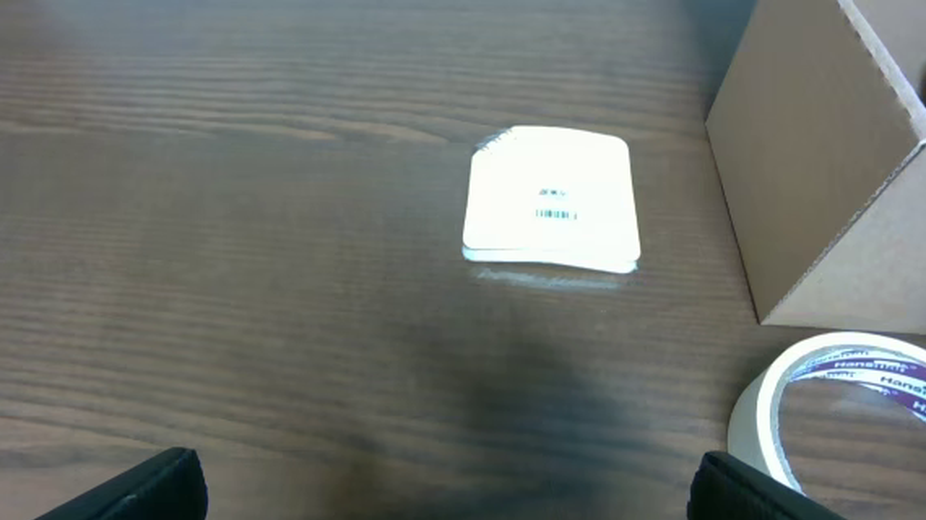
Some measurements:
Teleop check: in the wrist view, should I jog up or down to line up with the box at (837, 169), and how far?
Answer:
up 3.2cm
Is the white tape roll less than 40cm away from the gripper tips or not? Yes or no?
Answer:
yes
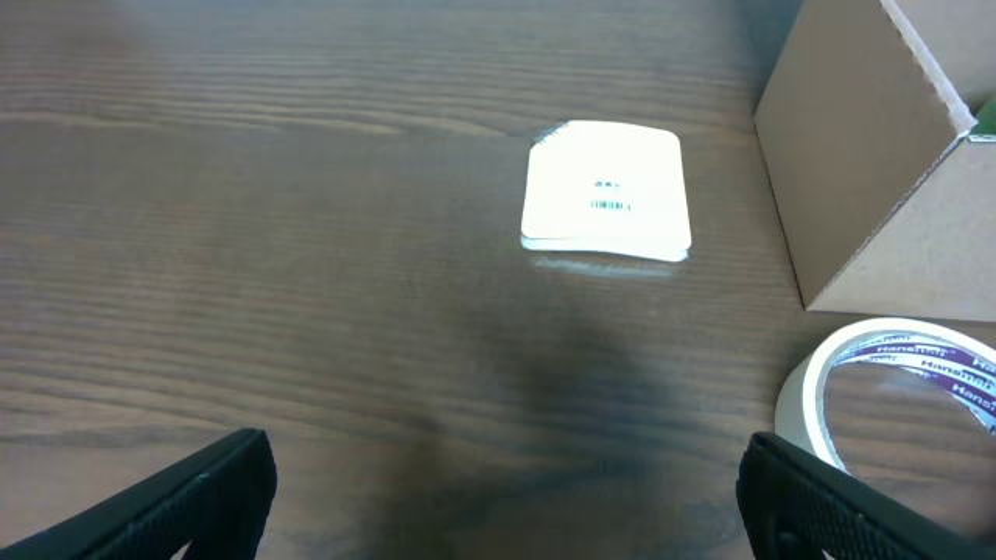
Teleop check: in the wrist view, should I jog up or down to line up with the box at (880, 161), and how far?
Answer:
up 3.3cm
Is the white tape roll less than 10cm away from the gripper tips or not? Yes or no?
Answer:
no
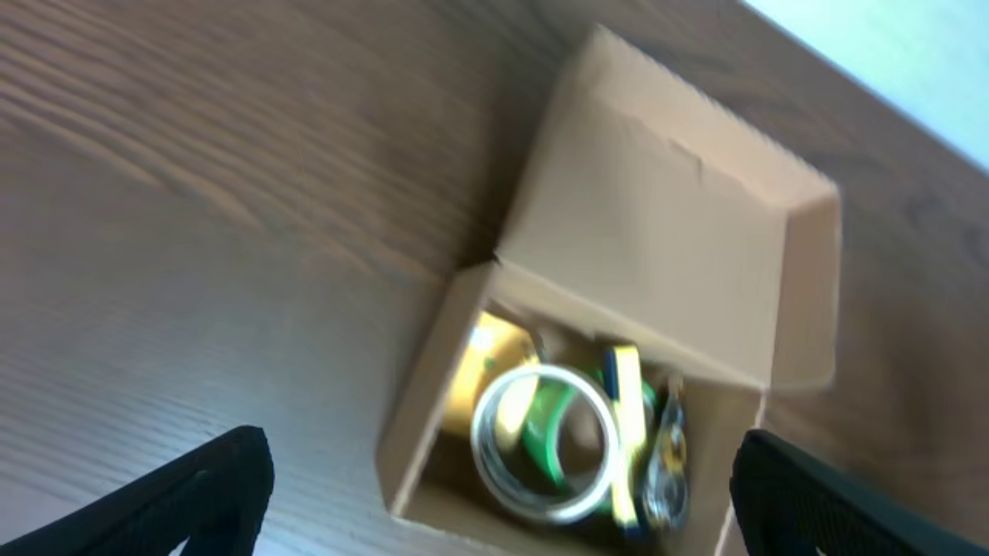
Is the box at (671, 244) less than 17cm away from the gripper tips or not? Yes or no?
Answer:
no
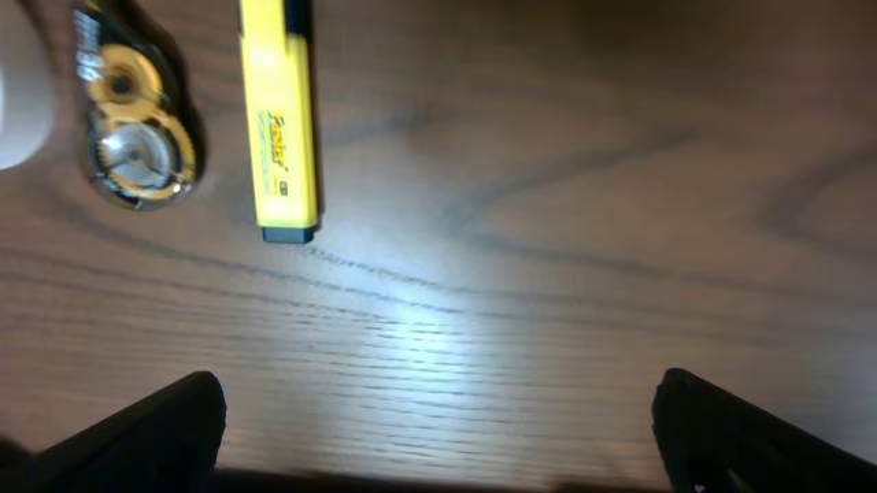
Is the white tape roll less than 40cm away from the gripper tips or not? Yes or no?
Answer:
yes
